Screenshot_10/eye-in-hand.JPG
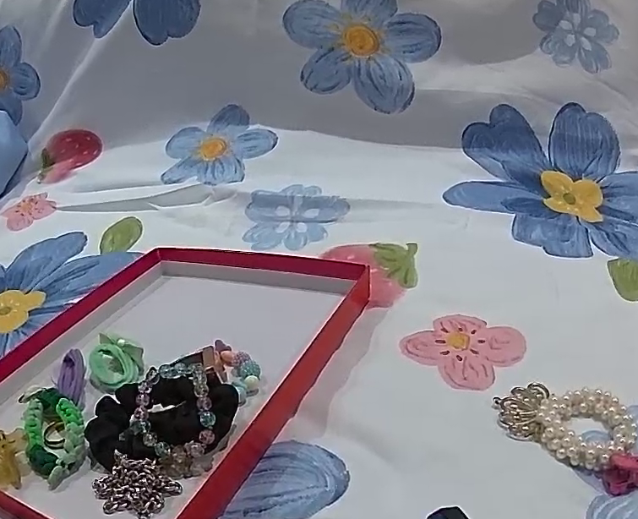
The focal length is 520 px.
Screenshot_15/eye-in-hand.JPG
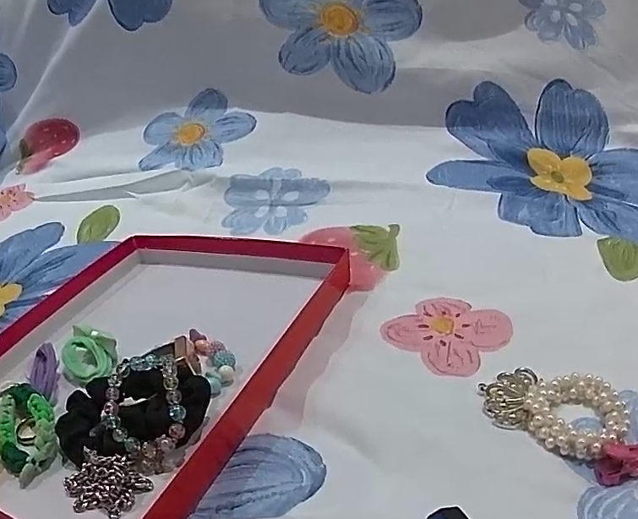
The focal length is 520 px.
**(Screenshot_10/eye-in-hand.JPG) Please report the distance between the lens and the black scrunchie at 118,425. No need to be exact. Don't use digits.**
Eleven inches.

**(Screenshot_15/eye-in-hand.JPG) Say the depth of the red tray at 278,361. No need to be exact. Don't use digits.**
Twelve inches.

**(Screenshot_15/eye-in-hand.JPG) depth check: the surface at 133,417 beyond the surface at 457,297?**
No.

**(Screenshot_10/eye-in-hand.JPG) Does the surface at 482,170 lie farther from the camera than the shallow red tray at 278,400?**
Yes.

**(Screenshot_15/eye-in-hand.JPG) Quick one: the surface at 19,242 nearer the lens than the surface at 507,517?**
No.

